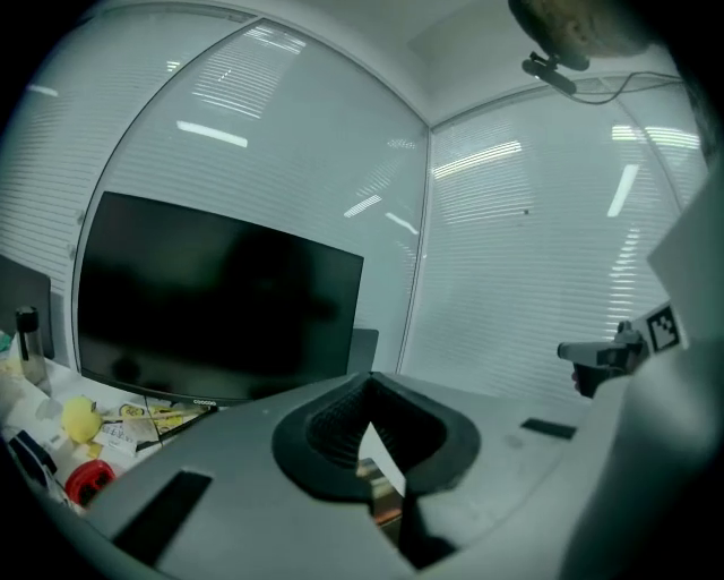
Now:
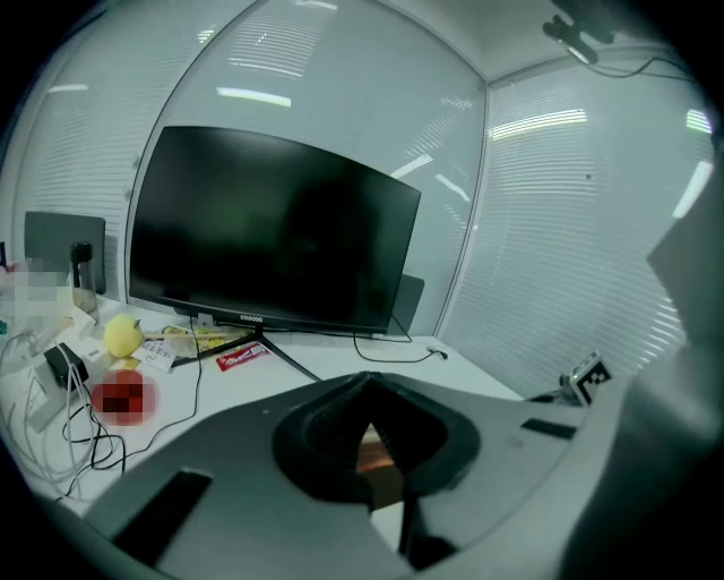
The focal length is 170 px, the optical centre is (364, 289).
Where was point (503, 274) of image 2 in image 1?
[452, 313]
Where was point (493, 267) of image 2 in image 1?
[442, 307]
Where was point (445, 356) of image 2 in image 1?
hidden
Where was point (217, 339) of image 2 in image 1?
[174, 417]
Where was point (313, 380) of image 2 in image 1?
hidden
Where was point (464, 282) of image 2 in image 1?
[417, 322]
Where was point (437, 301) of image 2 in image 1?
[393, 344]
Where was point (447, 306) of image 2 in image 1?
[404, 347]
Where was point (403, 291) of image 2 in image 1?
[357, 345]
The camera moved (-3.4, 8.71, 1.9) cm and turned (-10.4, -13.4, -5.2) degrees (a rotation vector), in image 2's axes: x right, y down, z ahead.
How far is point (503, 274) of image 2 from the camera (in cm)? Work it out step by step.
Match in image 1: (452, 313)
Lens distortion: too large to triangulate
Depth by eye ≈ 58.1 cm
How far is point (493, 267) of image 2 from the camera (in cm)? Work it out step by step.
Match in image 1: (442, 307)
Lens distortion: too large to triangulate
Depth by eye ≈ 62.5 cm
